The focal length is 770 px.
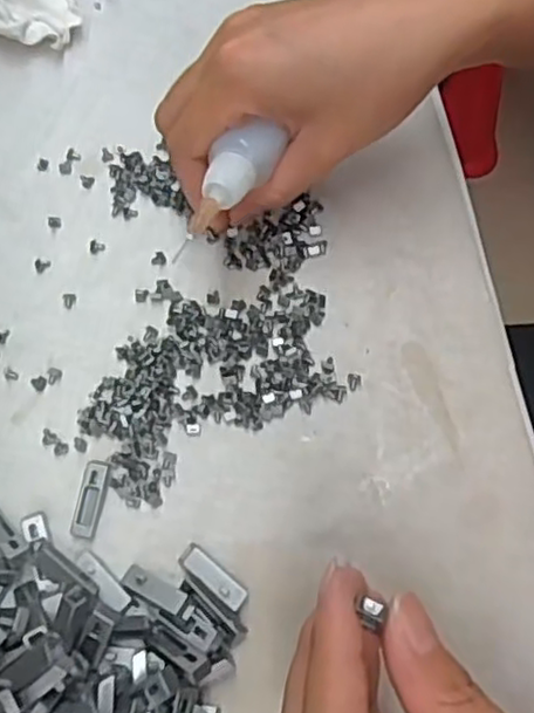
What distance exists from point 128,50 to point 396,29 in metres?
0.157

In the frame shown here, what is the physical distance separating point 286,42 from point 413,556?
17.3 centimetres

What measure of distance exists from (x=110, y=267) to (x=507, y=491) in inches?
6.68

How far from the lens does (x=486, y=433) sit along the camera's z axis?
0.270 meters

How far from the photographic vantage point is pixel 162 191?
12.49 inches

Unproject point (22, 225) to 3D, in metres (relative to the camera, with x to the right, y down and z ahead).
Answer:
(-0.102, -0.055, 0.317)

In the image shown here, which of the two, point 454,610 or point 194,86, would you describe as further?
point 194,86

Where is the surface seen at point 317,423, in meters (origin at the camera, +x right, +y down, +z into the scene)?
(0.018, 0.023, 0.276)

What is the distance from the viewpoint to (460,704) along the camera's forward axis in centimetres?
18.1

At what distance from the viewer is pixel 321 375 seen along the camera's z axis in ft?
0.923

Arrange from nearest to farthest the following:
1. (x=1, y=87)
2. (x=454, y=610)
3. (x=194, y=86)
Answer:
(x=454, y=610) < (x=194, y=86) < (x=1, y=87)

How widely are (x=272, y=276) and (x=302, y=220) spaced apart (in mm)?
28

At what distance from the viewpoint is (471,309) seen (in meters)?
0.288

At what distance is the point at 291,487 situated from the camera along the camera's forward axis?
0.268 m

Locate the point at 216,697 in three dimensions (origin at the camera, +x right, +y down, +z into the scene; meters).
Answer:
(-0.015, 0.102, 0.245)

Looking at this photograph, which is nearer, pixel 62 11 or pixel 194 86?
pixel 194 86

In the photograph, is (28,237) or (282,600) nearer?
(282,600)

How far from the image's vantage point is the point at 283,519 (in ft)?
0.864

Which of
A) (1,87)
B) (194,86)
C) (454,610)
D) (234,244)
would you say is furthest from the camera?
(1,87)

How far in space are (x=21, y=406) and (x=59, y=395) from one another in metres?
0.014

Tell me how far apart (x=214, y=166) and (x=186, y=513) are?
11.8 cm

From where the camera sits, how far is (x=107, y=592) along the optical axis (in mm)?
254

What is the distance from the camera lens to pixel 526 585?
248mm
